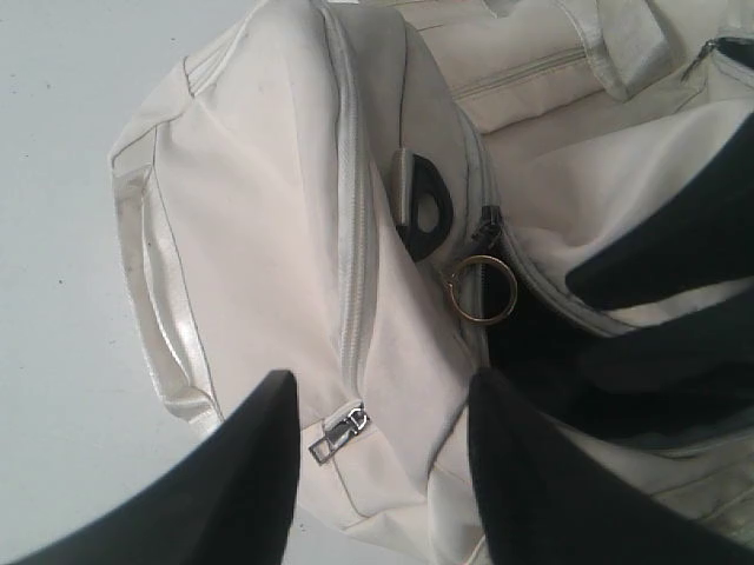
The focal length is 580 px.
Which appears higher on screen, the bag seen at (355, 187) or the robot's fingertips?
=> the bag seen at (355, 187)
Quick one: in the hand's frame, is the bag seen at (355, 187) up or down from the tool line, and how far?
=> up 23 millimeters
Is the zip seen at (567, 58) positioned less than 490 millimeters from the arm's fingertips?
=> yep
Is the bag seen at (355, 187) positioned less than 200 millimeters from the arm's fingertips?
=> yep
